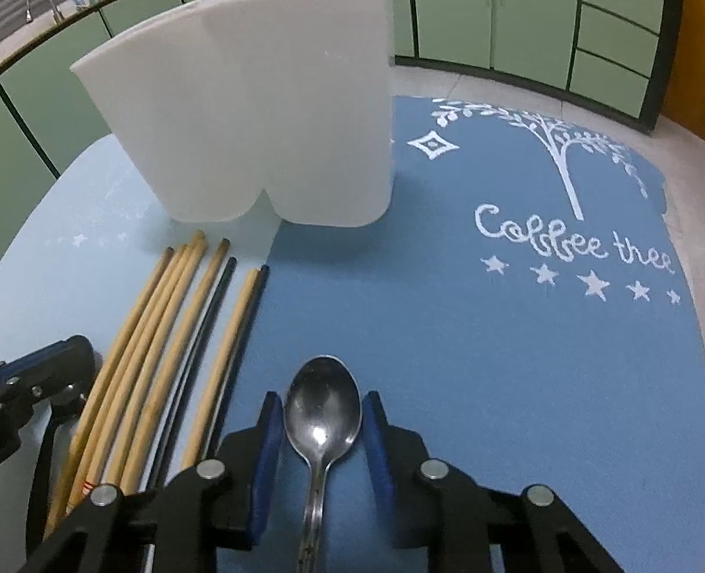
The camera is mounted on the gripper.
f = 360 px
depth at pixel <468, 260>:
167 mm
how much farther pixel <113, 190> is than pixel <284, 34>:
149 mm
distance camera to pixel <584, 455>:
109 mm
